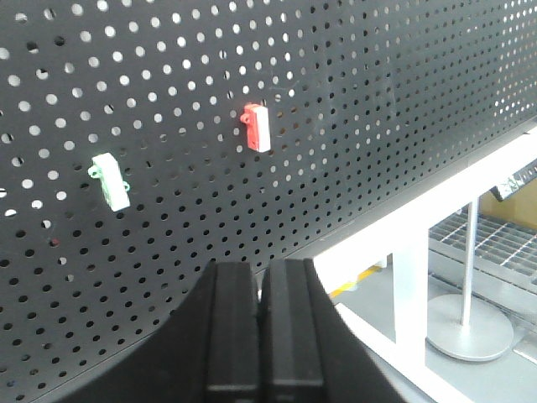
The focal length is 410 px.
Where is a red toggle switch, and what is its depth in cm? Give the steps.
Position in the image: (258, 126)
Edge pixels: (252, 103), (257, 151)
Span in the image = sqrt((257 - 252)^2 + (151 - 103)^2) = 48 px
Actual span ≈ 4.0 cm
Distance = focal length * actual span / span in the image = 410 * 4.0 / 48 = 34.2 cm
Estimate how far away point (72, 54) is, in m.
0.268
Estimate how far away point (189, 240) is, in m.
0.364
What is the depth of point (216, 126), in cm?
34.2
